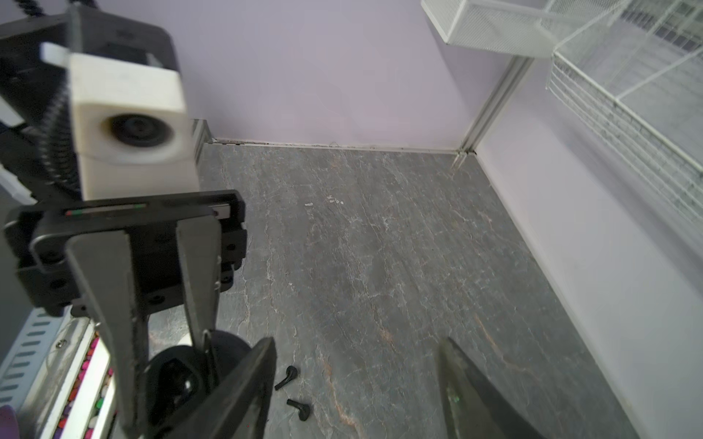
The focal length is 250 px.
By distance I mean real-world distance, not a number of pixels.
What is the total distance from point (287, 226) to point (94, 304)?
37.0 centimetres

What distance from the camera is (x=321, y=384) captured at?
0.336 metres

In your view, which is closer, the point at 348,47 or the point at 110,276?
the point at 110,276

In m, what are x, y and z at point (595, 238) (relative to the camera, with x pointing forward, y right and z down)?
(0.453, 0.440, 0.048)

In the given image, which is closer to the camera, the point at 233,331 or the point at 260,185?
the point at 233,331

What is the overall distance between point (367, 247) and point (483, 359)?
0.252 metres

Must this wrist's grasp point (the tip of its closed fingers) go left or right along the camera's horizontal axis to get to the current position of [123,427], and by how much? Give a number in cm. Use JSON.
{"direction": "left", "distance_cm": 8.1}

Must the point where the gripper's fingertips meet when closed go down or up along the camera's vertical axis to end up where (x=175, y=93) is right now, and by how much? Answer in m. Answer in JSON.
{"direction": "up", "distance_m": 0.092}

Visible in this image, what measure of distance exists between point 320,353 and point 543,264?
488mm

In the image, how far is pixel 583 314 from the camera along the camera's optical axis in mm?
464

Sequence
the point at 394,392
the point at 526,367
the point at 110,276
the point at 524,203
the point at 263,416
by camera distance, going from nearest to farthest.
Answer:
the point at 263,416
the point at 110,276
the point at 394,392
the point at 526,367
the point at 524,203

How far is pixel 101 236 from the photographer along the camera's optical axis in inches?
4.50

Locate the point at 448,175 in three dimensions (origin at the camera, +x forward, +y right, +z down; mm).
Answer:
(640, 241, -85)

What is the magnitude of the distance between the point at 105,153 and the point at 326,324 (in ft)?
1.134

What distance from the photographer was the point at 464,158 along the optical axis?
69.5 centimetres

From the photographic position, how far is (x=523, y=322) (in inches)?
17.40

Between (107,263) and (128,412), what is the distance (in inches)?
2.30

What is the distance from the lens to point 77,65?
78 millimetres

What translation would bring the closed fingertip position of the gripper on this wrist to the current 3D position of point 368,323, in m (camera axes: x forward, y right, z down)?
(0.299, 0.022, 0.118)

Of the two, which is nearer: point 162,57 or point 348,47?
point 162,57

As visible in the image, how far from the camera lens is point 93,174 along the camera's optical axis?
0.115 m

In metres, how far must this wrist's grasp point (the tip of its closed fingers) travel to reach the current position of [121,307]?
0.099

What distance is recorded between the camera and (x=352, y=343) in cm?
37.2

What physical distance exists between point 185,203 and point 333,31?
0.457 metres

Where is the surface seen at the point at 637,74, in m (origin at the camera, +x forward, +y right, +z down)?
(0.385, 0.442, -0.200)

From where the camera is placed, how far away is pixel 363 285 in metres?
0.428

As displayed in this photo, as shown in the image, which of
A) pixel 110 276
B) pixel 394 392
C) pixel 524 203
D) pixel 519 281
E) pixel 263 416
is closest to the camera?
pixel 263 416
